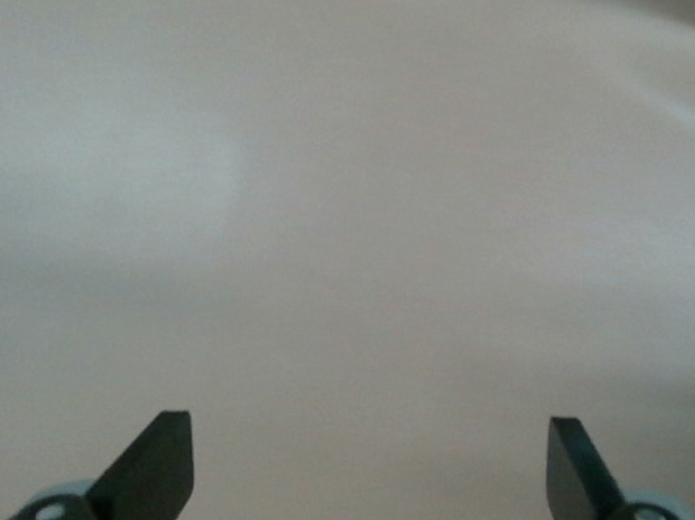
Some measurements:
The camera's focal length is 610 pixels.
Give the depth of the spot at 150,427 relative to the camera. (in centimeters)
around 14.9 cm
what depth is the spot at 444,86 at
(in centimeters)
around 51.1 cm
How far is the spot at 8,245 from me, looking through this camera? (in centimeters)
around 55.4 cm
